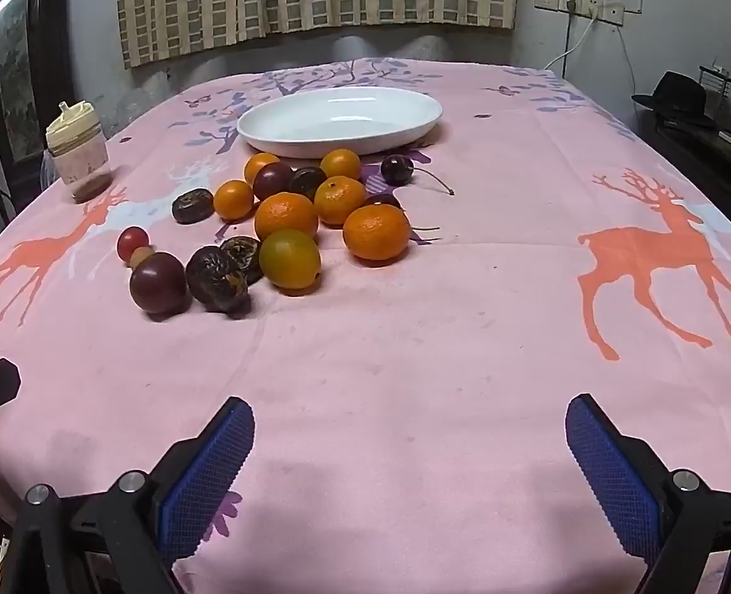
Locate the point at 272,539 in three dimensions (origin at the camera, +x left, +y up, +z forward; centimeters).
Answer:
(3.8, -9.1, 12.4)

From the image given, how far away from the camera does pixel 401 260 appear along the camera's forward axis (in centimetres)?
26.0

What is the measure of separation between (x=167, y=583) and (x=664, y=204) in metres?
0.428

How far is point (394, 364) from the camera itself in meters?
0.192

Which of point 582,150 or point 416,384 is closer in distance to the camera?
point 416,384

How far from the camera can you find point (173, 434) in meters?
0.162

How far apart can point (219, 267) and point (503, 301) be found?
6.64 inches

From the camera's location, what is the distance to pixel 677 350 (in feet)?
0.581

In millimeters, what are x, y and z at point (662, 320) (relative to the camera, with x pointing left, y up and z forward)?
(-187, -16, 195)

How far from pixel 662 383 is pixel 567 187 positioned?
0.223 meters

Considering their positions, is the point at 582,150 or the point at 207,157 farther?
the point at 207,157

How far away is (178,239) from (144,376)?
6.09 inches

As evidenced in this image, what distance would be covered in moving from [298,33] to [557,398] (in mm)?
1386

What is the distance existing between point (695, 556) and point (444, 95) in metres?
0.671

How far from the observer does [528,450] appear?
147 mm

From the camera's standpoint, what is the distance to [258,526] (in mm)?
128

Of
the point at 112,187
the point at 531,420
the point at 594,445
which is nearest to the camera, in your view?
the point at 594,445

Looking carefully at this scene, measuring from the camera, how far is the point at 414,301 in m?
0.229

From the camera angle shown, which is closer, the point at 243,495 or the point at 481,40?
the point at 243,495

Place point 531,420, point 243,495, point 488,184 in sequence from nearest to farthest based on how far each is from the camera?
point 243,495 < point 531,420 < point 488,184

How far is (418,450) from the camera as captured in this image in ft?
0.499

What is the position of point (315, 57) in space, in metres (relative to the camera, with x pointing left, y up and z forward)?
(0.197, 0.827, 1.164)

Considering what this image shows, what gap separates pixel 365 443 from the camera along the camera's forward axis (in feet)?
0.511
